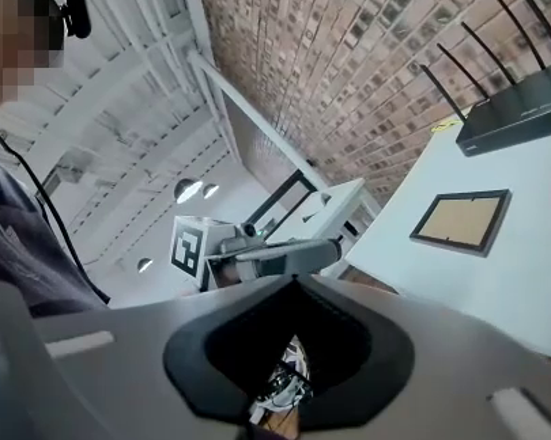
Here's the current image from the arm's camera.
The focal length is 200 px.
Of point column 271, row 55 and point column 140, row 101, which has the smaller depth?
a. point column 271, row 55
b. point column 140, row 101
=> a.
Of point column 127, row 260 and point column 117, row 132, which has the smaller depth?
a. point column 117, row 132
b. point column 127, row 260
=> a.
Of point column 442, row 106 and point column 117, row 117, which has the smaller depth?
a. point column 442, row 106
b. point column 117, row 117
=> a.
